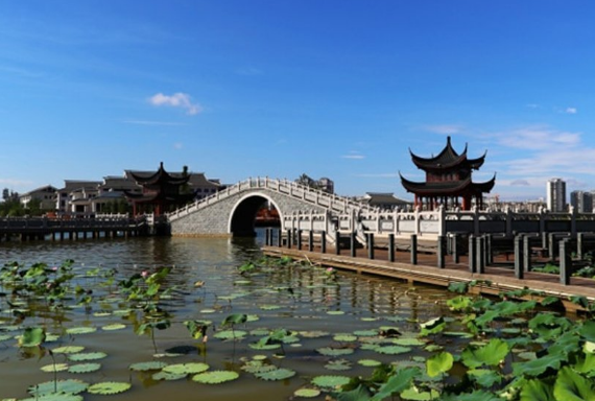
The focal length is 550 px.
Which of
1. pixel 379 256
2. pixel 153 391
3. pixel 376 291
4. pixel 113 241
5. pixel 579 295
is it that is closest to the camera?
pixel 153 391

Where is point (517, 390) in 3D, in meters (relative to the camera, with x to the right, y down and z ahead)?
(1.55, 1.34, 3.88)

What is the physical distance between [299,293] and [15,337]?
557 cm

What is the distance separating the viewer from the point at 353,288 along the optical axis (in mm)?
12410

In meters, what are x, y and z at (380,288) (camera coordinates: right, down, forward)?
(1.87, 1.99, 12.38)

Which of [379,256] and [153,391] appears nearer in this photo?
[153,391]

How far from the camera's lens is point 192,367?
568cm

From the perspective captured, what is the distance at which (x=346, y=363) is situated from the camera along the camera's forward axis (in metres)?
5.89

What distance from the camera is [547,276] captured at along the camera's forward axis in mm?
10795

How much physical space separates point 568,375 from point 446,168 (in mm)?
32066

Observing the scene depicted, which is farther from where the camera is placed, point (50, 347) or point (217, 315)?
point (217, 315)

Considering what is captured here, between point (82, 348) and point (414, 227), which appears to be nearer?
point (82, 348)

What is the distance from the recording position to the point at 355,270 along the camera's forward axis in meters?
15.6

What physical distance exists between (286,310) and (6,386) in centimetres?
488

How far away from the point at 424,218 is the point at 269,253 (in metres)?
7.11

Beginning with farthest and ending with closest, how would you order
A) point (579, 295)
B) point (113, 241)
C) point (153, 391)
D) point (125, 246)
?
point (113, 241)
point (125, 246)
point (579, 295)
point (153, 391)

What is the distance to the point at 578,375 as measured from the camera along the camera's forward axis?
314 cm

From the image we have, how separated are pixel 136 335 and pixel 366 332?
3100 mm

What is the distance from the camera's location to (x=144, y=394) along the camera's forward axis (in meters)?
5.03

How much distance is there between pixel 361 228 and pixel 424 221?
3788mm

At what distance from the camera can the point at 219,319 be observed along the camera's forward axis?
339 inches

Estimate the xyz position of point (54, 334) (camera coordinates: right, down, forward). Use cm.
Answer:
(-324, 179, 729)

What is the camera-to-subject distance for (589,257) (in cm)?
1557
